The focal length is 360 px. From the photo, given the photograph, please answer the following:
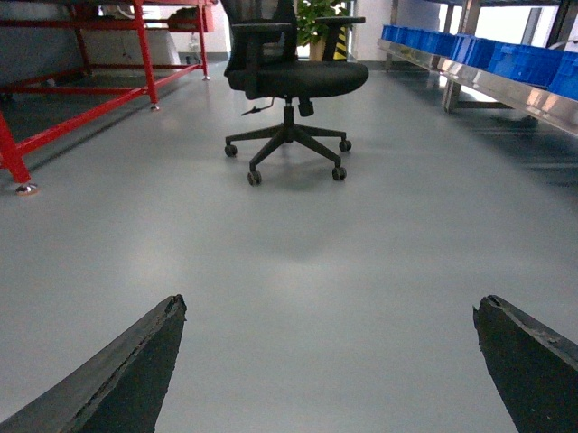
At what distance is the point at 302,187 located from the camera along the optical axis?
1.51m

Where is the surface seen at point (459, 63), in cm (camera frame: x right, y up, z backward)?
(94.1, 93.3, -206.9)

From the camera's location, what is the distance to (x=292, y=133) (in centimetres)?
166.0

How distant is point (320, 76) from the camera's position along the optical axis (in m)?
1.37

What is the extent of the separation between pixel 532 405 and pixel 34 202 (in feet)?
5.55

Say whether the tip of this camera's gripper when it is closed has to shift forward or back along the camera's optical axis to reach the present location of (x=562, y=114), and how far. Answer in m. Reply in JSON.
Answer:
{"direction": "forward", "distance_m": 1.202}

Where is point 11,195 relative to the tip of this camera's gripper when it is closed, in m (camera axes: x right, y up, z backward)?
(-1.150, 0.140, -1.326)

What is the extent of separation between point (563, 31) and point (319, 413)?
279.2cm

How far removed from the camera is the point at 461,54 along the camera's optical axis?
2.08 meters

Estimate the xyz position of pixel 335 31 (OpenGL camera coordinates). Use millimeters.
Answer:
(181, 900, -1662)

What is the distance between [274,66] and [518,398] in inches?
64.47

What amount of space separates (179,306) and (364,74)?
5.339 feet

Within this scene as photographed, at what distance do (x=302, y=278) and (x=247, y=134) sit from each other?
99.6 centimetres

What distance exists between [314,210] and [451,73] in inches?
58.14

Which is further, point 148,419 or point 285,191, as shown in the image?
point 285,191

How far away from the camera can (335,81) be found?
139.1 centimetres

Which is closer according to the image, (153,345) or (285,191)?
(153,345)

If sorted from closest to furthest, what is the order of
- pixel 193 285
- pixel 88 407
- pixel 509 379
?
pixel 88 407
pixel 509 379
pixel 193 285

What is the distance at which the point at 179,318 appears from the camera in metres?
0.10

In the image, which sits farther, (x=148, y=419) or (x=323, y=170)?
(x=323, y=170)

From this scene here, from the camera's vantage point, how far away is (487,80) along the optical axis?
178.7 centimetres

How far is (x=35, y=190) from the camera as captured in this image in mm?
1465

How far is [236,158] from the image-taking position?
70.43 inches

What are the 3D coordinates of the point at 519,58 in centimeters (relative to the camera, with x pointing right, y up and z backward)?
(98.6, 73.7, -158.0)

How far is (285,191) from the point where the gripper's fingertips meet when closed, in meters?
1.38

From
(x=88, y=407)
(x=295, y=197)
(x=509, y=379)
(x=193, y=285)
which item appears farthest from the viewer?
(x=295, y=197)

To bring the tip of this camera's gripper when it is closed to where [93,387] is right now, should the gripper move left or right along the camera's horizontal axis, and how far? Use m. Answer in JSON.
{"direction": "left", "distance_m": 0.047}
